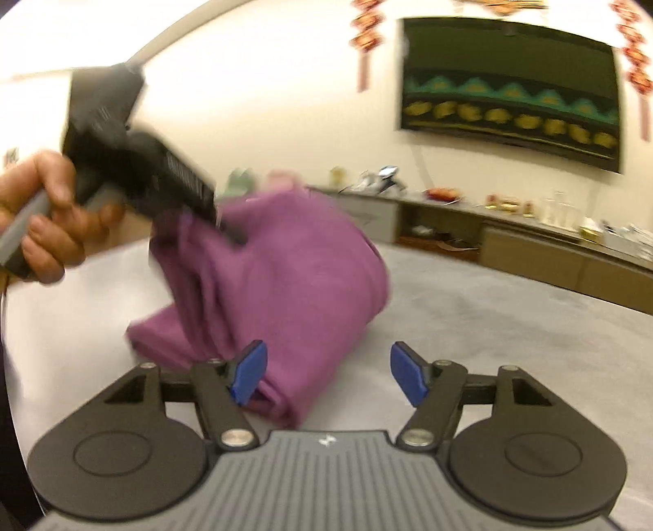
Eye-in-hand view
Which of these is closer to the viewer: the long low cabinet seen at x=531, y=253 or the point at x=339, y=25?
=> the long low cabinet seen at x=531, y=253
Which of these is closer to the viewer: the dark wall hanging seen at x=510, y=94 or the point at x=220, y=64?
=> the dark wall hanging seen at x=510, y=94
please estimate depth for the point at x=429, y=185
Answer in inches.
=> 70.6 inches
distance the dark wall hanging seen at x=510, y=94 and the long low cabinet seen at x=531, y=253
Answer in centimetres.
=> 90.3 centimetres
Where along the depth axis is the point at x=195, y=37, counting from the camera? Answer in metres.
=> 2.268 metres
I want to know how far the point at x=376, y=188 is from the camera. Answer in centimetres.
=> 175.2 centimetres
